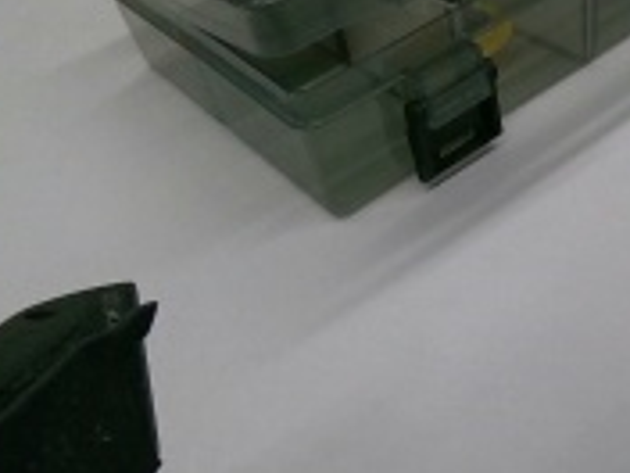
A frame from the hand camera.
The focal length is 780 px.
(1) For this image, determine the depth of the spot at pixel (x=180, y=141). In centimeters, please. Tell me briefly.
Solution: The spot at pixel (x=180, y=141) lies at roughly 25.9 centimeters from the camera.
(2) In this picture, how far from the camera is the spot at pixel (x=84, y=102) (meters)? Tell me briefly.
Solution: The camera is separated from the spot at pixel (x=84, y=102) by 0.292 meters.
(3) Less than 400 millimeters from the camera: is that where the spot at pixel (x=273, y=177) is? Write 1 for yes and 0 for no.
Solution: 1
